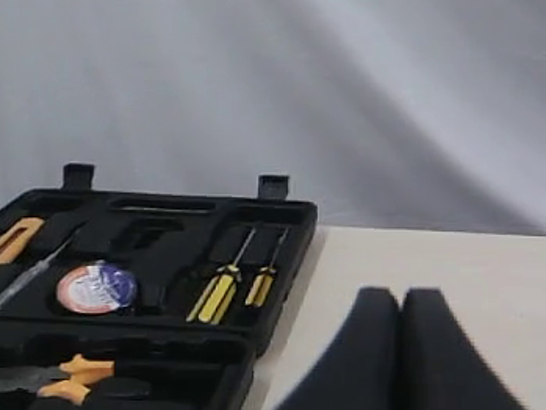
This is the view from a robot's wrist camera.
Prompt: A person stands in front of the camera, facing it. Which of their hands, right or left, is farther from the tape roll?
Response: left

Prompt: If the tape roll had to be moved to sit on the centre marker, should it go left or right?
Response: right

